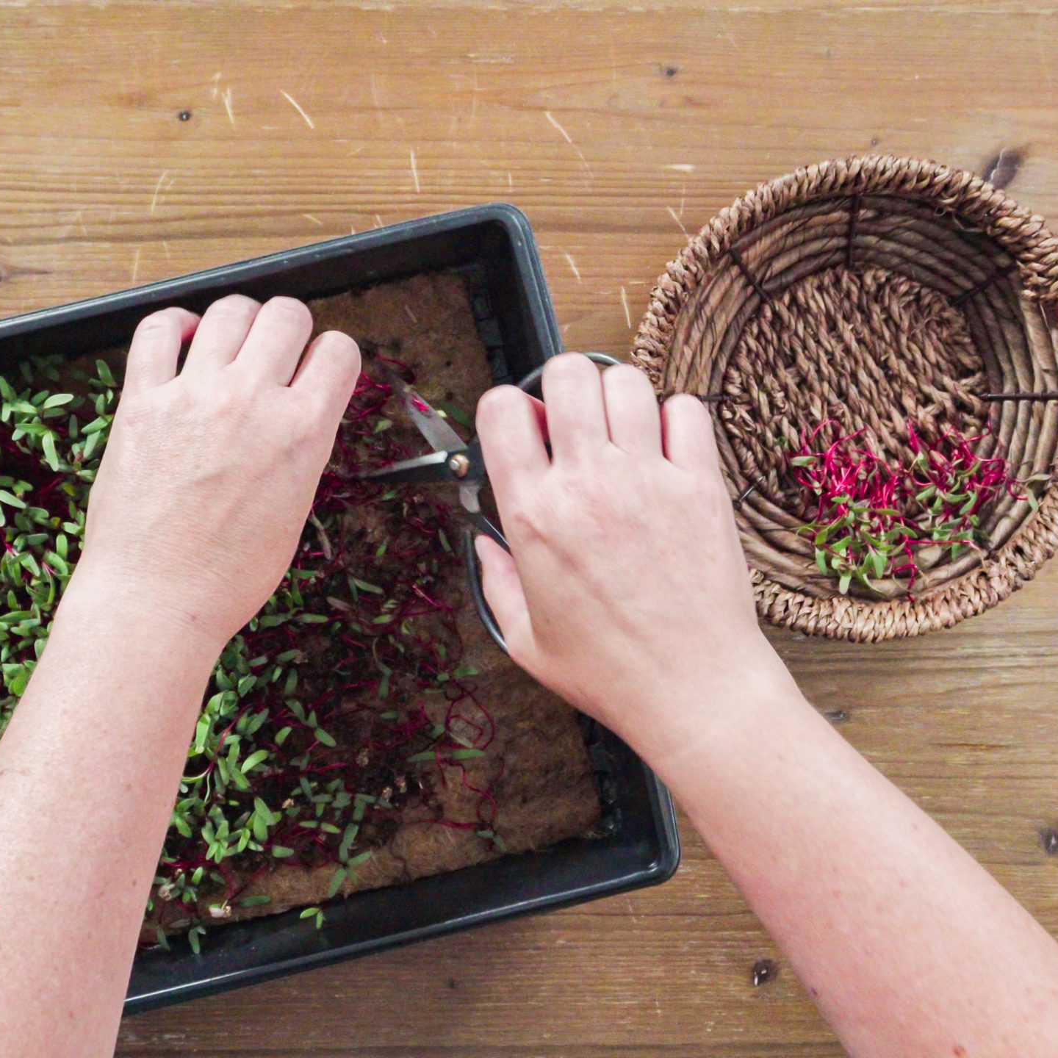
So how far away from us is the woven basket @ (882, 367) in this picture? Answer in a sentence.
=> From the lens, the woven basket @ (882, 367) is about 0.532 meters away.
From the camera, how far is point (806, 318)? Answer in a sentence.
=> From where the picture was taken, point (806, 318) is about 0.527 meters away.
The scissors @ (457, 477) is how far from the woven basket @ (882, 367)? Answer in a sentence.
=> Measured point to point, the woven basket @ (882, 367) and the scissors @ (457, 477) are 0.228 meters apart.
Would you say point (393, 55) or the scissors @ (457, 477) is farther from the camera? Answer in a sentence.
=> Comparing point (393, 55) with the scissors @ (457, 477), the object at greater depth is point (393, 55).
